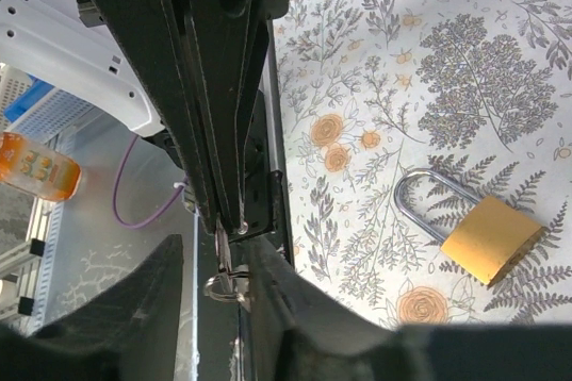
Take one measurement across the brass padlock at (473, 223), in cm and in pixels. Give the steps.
Actual size ≈ 11.6 cm
Edge pixels: (409, 174), (518, 259)
Size in the image = √((518 − 409)² + (259 − 174)²) = 138 px
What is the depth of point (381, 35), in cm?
50.0
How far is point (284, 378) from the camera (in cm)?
6.8
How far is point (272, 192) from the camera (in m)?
0.52
